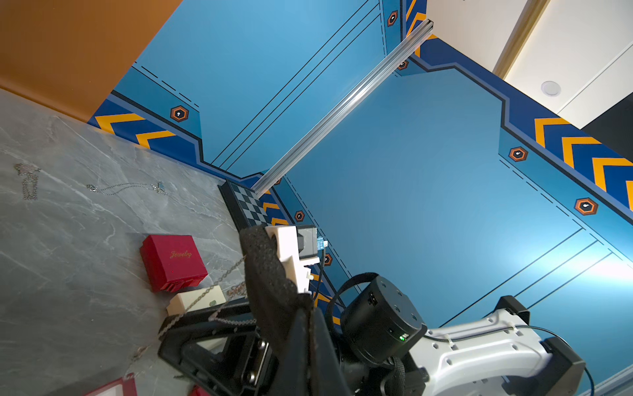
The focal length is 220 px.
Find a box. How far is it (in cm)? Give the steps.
Location: (174, 266)
Edge pixels: (165, 235), (181, 287)
Size in the image = sqrt((181 - 165)**2 + (287 - 235)**2) = 54 px
Real size ~ 9.1 cm
Depth = focal length * real size / size in the image = 220 * 9.1 / 54 = 37.1 cm
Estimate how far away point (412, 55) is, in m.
0.840
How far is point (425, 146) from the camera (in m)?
0.759
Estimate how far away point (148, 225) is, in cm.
42.3
